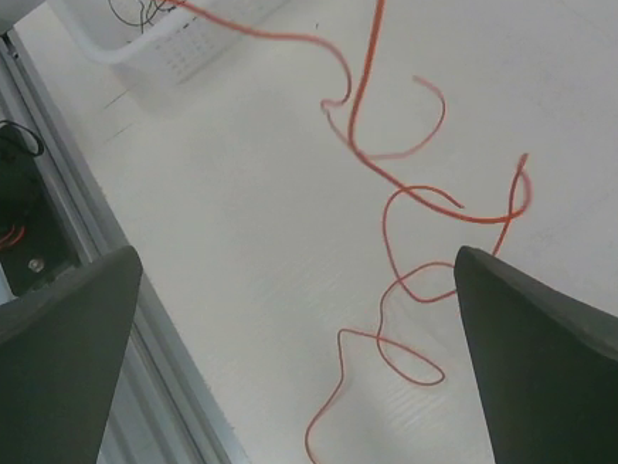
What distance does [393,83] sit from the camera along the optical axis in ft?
1.658

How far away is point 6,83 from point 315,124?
38.9 centimetres

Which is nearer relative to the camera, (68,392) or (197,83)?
(68,392)

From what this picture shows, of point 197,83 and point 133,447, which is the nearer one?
point 133,447

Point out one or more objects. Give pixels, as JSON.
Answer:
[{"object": "cable", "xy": [381, 2]}]

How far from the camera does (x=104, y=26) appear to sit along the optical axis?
23.69 inches

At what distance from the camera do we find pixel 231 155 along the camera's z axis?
0.522 metres

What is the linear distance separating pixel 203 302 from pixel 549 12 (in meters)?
0.403

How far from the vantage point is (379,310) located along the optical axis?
0.438 m

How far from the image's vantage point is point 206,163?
1.724ft

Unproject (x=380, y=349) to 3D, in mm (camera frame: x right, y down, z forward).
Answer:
(54, 89, 427)

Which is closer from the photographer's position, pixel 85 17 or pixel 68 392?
pixel 68 392

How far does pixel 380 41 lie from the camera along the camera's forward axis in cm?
52.5

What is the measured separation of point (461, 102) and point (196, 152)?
25.1cm

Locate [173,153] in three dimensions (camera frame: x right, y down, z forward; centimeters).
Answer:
(-13.3, -7.7, 53.9)

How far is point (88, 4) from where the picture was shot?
609 mm

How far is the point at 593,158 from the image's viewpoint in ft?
1.437

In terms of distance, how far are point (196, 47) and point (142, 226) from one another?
7.09 inches
